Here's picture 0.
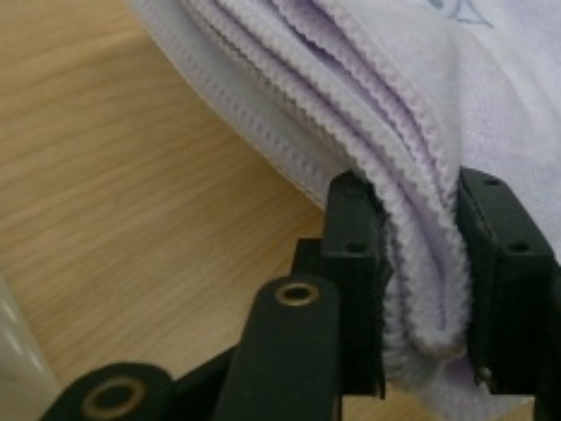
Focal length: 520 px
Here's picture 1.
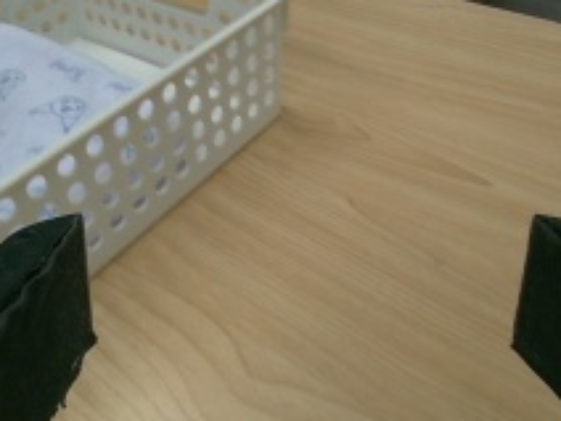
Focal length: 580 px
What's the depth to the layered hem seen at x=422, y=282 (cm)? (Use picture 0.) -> 8.7
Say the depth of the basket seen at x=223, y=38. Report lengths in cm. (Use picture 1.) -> 26.6
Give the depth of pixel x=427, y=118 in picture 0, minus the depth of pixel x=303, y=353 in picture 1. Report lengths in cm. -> -15.0
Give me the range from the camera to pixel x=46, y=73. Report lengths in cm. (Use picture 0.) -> 20.5
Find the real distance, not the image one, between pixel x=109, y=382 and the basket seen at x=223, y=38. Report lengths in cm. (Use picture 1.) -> 16.0
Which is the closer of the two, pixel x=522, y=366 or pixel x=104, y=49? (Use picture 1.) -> pixel x=522, y=366
